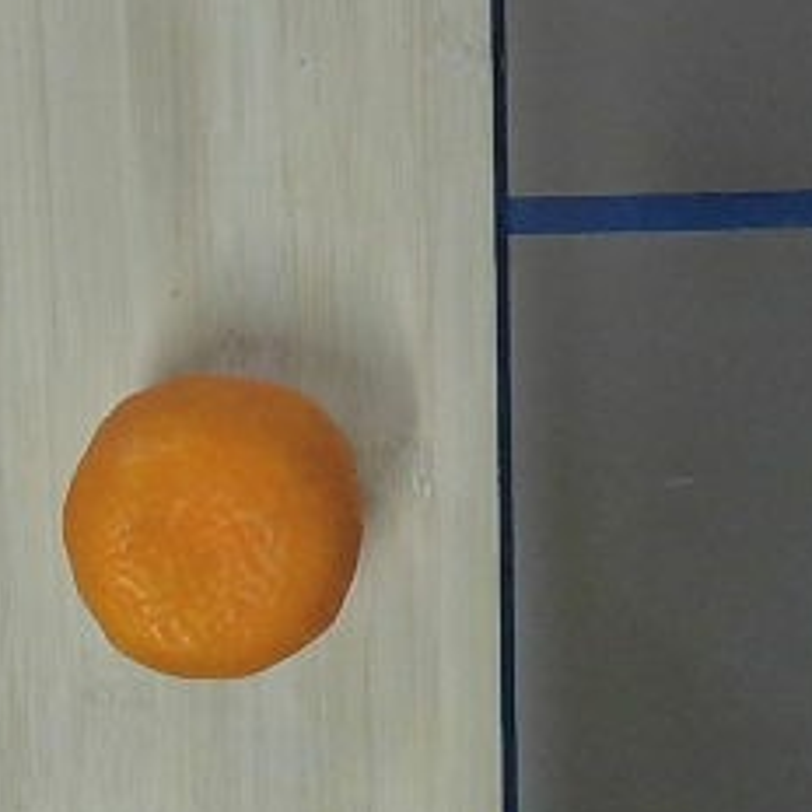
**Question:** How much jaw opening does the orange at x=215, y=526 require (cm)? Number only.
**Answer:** 6.0

